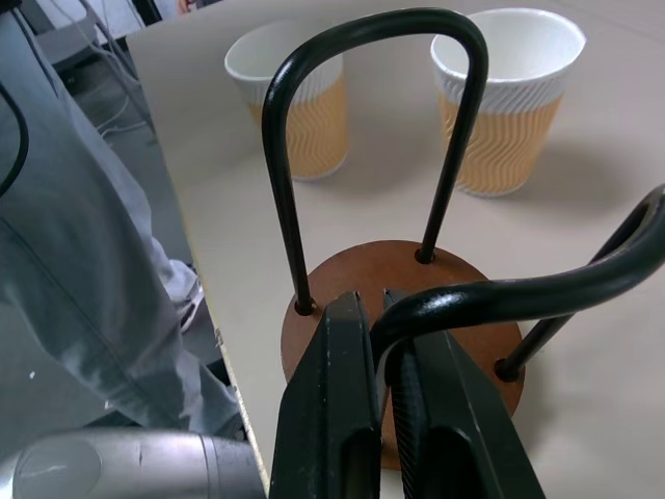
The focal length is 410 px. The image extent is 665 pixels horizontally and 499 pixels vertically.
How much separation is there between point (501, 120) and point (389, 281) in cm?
10.5

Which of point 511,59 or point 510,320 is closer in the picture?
point 510,320

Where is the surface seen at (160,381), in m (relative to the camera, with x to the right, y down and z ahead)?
(-0.284, 0.218, 0.692)

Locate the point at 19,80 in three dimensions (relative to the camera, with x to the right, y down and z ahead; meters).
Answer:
(-0.306, -0.172, 0.398)

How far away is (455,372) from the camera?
2.65 inches

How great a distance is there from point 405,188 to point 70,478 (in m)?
0.335

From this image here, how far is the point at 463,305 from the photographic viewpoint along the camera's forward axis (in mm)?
62

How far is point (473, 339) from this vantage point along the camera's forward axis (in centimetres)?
15.5

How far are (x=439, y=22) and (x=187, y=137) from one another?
0.292m

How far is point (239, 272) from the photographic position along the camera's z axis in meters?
0.250

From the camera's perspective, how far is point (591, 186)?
24.6cm

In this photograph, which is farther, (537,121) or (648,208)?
(537,121)

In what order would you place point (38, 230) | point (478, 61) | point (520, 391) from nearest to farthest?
1. point (478, 61)
2. point (520, 391)
3. point (38, 230)

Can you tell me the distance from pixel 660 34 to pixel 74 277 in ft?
2.132

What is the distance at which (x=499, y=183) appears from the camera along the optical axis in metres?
0.244

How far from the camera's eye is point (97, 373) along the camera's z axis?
0.619 metres

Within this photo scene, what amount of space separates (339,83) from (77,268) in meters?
0.427

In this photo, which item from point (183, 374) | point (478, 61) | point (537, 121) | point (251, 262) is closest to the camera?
point (478, 61)

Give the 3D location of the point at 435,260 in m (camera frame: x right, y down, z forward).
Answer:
(0.051, 0.003, 0.193)

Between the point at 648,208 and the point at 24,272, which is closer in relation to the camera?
the point at 648,208

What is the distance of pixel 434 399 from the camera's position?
6.4 cm

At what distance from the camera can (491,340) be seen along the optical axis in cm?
15.5

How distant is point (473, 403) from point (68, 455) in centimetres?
37.2
